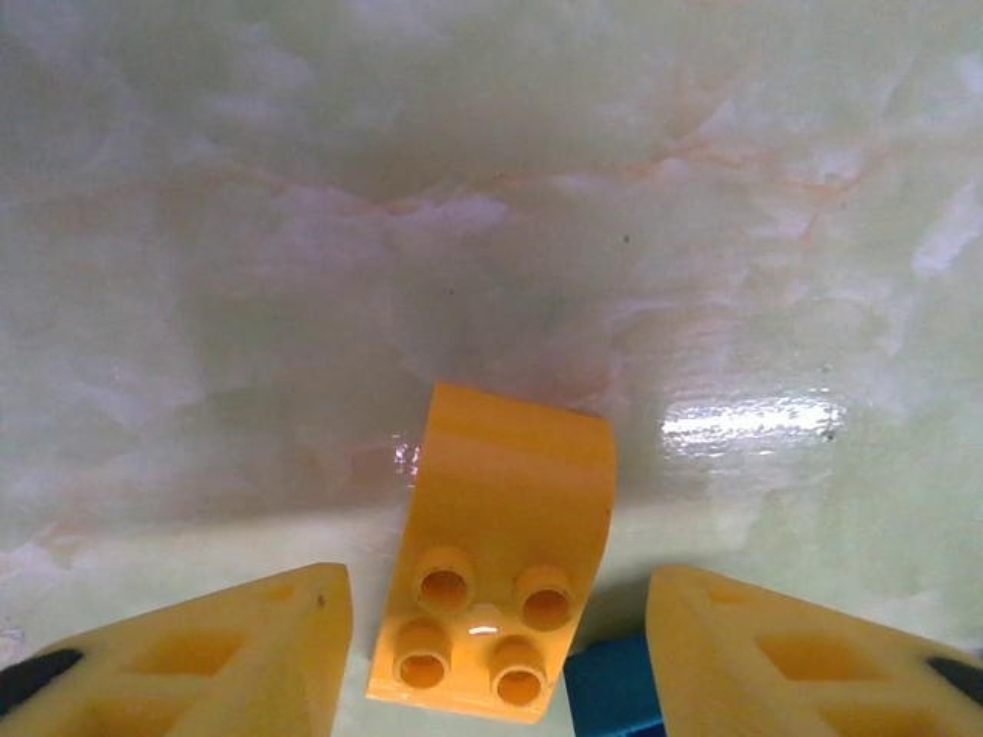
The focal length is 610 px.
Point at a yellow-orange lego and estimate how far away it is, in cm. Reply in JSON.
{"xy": [513, 498], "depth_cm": 9.4}
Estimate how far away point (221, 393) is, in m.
0.104
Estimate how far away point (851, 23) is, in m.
0.089
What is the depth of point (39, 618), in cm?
11.8
